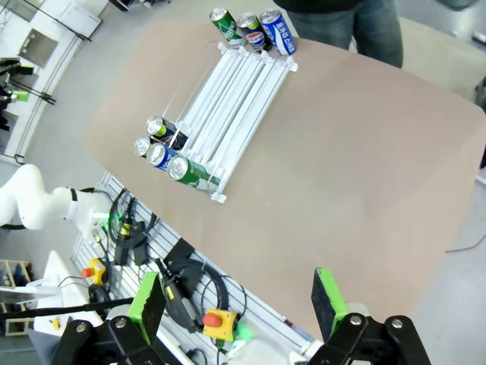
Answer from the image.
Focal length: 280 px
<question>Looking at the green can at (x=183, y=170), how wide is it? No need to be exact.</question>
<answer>I'd estimate 5 cm.</answer>
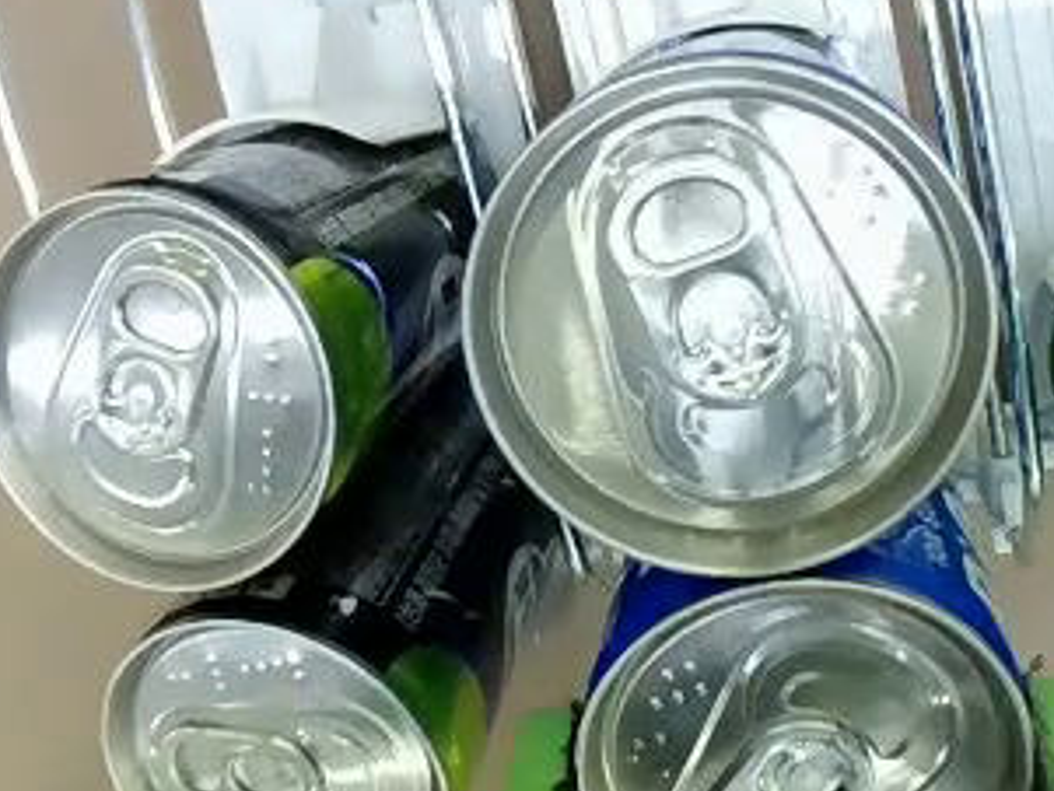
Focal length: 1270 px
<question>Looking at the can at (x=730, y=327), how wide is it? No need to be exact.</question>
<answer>I'd estimate 5 cm.</answer>
